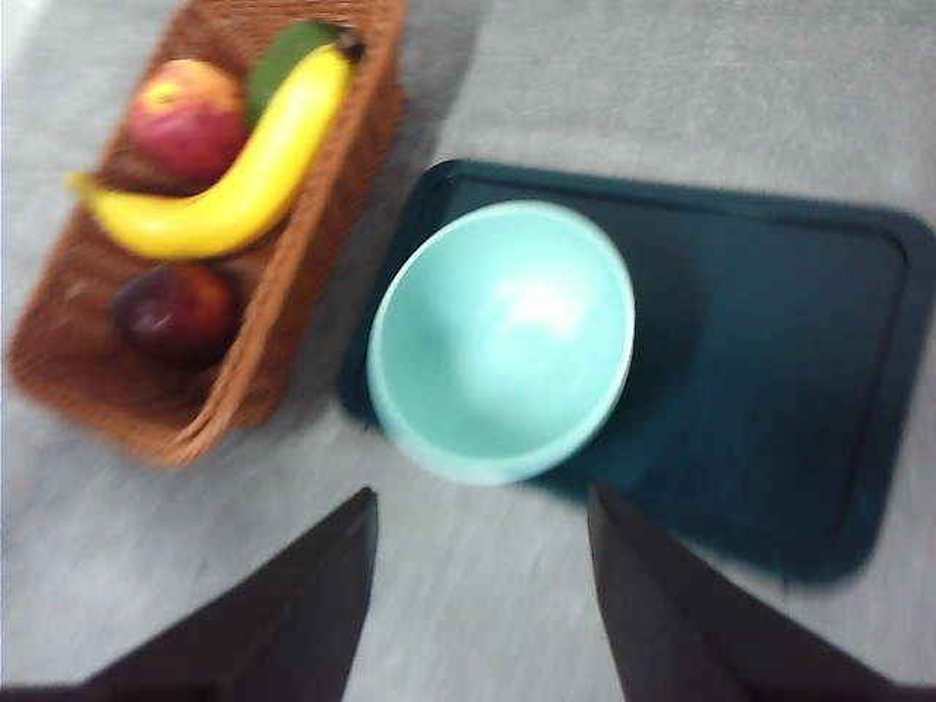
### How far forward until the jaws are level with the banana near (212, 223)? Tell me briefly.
The axial distance from the jaws to the banana near (212, 223) is 28.5 cm.

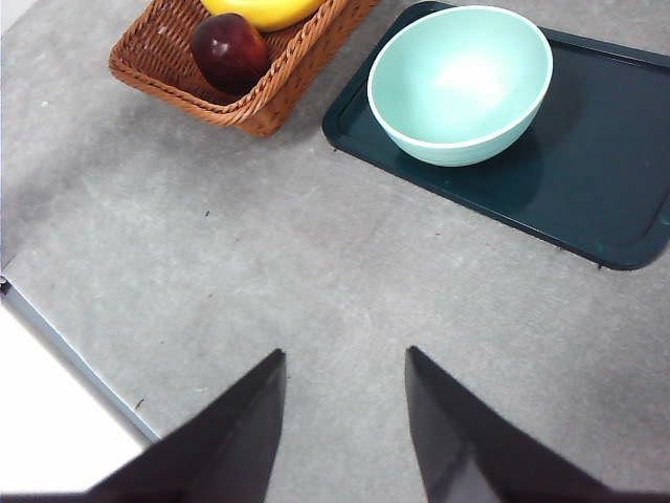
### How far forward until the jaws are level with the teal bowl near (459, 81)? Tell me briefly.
The axial distance from the jaws to the teal bowl near (459, 81) is 28.6 cm.

